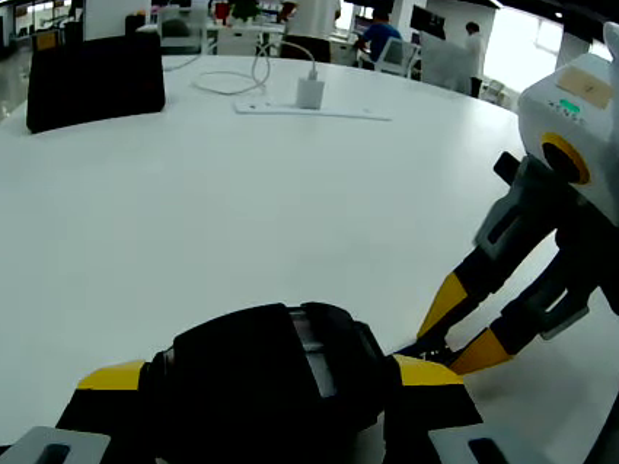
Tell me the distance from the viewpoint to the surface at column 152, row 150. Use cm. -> Roughly 31.4 centimeters from the viewpoint.
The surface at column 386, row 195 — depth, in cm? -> Depth: 32.7 centimeters.
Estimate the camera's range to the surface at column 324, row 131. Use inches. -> Somewhere near 17.4 inches.
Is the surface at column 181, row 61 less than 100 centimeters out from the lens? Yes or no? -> Yes.
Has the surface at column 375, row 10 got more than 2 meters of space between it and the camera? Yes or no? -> Yes.
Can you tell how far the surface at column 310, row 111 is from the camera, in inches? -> Around 19.6 inches.
